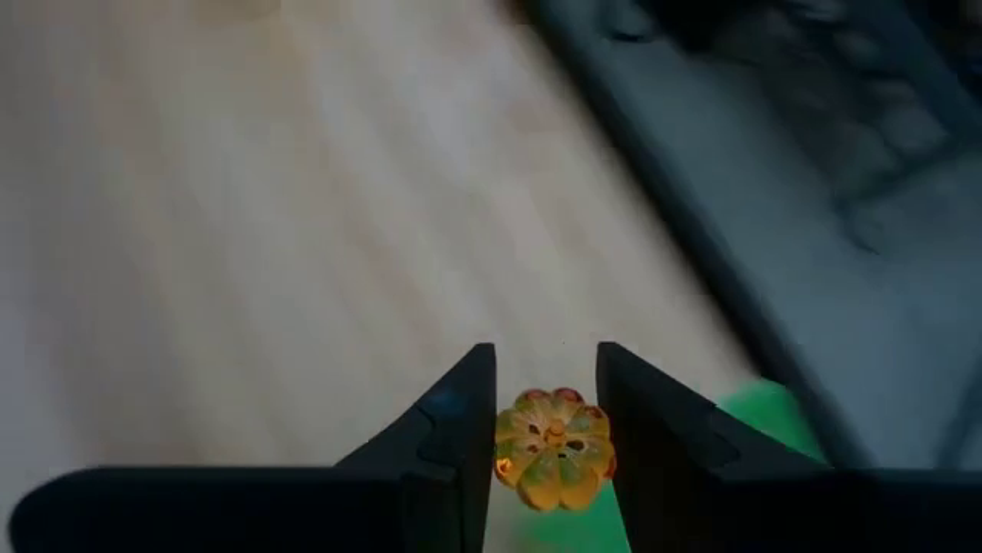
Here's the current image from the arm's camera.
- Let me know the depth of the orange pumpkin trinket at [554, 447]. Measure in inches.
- Roughly 3.3 inches.
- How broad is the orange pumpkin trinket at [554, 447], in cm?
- Roughly 2.0 centimetres.
